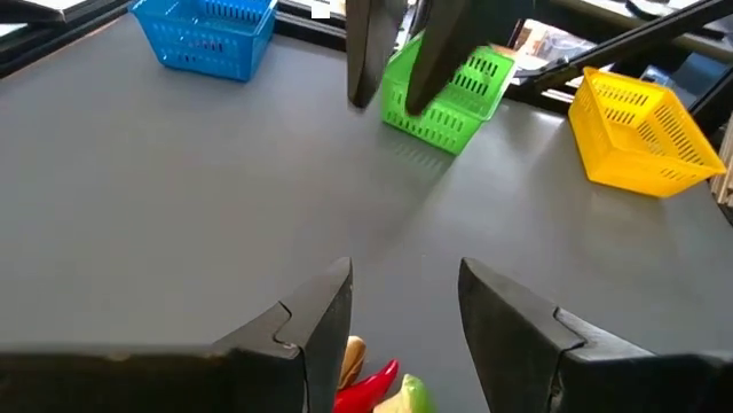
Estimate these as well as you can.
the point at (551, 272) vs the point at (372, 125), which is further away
The point at (372, 125).
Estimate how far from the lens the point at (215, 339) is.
0.209 meters.
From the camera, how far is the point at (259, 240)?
0.259 meters.
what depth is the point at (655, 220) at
0.370 meters.
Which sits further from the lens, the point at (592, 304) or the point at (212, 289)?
The point at (592, 304).
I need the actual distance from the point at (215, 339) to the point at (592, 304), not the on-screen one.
0.267 meters.
